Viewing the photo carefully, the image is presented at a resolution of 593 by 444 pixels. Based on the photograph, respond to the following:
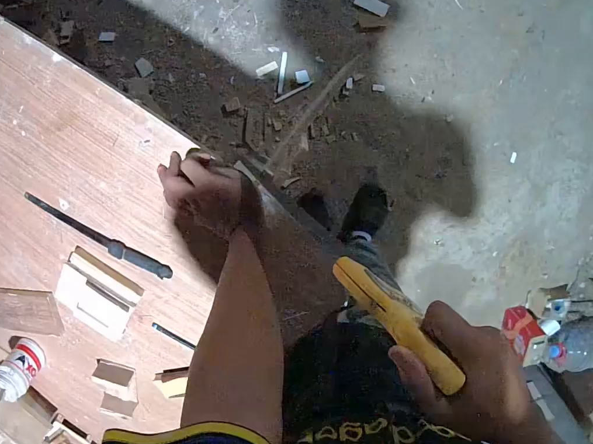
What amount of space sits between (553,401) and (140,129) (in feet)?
6.914

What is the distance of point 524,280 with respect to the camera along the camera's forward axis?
4.718ft

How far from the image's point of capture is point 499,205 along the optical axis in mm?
1304

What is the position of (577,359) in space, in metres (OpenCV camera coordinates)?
(1.386, 0.624, 1.272)

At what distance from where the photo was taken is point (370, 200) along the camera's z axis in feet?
4.220

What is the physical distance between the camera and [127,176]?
0.492 meters

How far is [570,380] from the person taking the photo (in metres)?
1.440

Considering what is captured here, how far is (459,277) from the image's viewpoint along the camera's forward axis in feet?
4.580

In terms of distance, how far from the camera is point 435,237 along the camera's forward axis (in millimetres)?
1357

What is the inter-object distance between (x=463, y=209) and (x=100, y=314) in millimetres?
1276

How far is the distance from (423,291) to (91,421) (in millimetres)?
1295

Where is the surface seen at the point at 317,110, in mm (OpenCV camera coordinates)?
(65, -381, 1179)

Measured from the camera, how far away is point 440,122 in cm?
121.1

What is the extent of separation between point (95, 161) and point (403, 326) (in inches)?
19.03

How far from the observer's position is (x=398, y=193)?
1.290 meters

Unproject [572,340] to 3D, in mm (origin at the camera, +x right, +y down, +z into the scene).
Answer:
(1423, 555, 1375)

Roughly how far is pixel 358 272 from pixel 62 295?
1.686 feet
